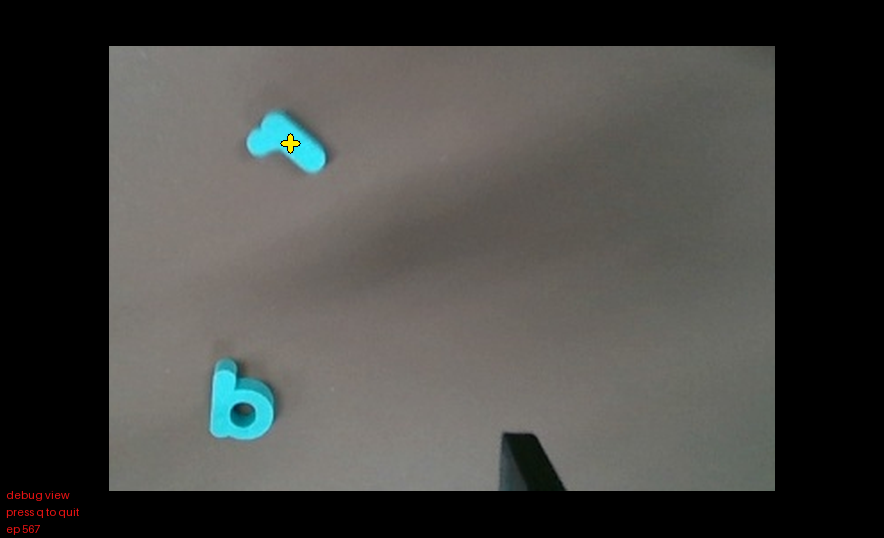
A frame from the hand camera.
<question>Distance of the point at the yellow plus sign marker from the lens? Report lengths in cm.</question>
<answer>23.4</answer>
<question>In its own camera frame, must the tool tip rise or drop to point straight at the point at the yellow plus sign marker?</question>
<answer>up</answer>
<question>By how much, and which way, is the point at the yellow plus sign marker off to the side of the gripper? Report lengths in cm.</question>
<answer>left 1.0</answer>
